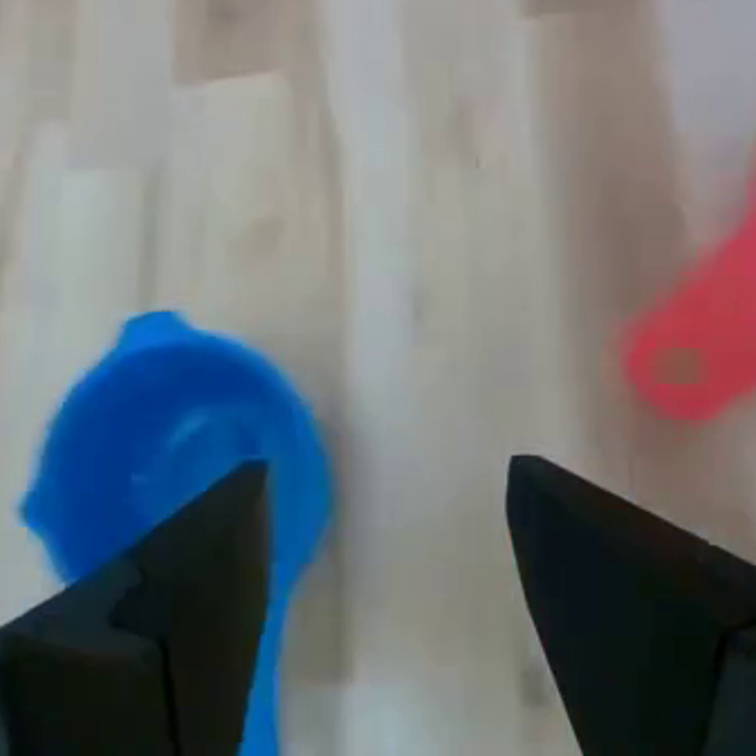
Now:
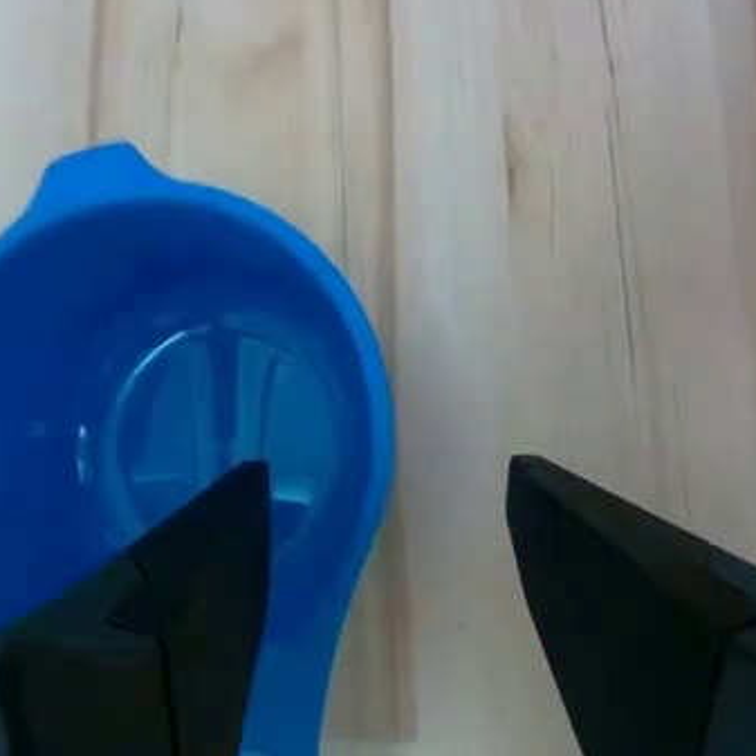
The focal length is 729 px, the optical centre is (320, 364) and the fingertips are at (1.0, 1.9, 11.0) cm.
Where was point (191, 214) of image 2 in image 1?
[209, 350]
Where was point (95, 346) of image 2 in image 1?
[151, 433]
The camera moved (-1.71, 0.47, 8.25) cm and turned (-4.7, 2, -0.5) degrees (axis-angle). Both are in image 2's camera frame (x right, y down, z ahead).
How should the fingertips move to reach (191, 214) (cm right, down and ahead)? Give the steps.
In image 1: (209, 350)
Lens distortion: small
With the camera's turn undone = (209, 350) rotated by (4.7, -2, 0.5) degrees = (183, 289)
Parallax in y = 289 - 214 = 75 px
Pixels from centre = 289 - 364 = -75 px
Depth = (focal length * move down - pixels from centre * move ahead) / parallax = (729 * 0.47 - (-75) * 8.25) / 75 = (342.63 - (-618.75)) / 75 = 961.38 / 75 = 12.8 cm
Right of the camera = (x - centre x) * depth / focal length = (191 - 320) * 12.8 / 729 = -2.3 cm
Down from the camera = (y - centre y) * depth / focal length = (214 - 364) * 12.8 / 729 = -2.6 cm
From the fingertips = (right, down, depth) - fingertips = (-2.3, -2.6, 12.8) - (1.0, 1.9, 11.0) = (-3.3, -4.5, 1.8) cm
Between the fingers? no
